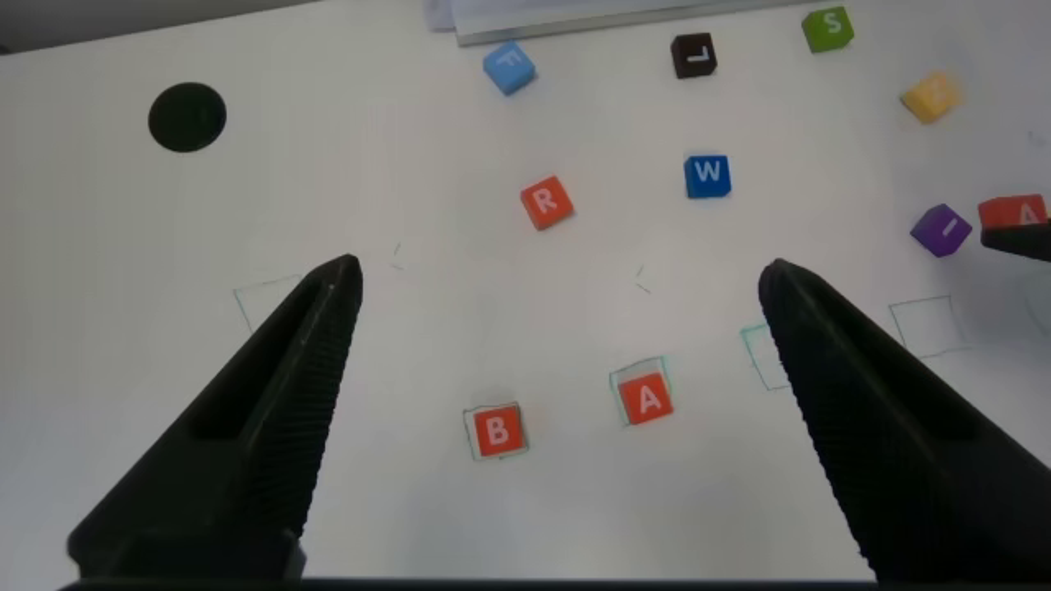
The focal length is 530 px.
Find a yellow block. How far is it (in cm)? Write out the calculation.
Position in the image: (930, 96)
Edge pixels: (920, 79), (947, 114)
Apparent size = √((947 − 920)² + (114 − 79)²) = 44 px
Physical size ≈ 3.6 cm
Distance from the camera = focal length × physical size ÷ apparent size = 530 × 3.6 ÷ 44 = 43.4 cm
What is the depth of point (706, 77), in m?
0.437
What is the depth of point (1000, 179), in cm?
43.6
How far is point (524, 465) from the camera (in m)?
0.376
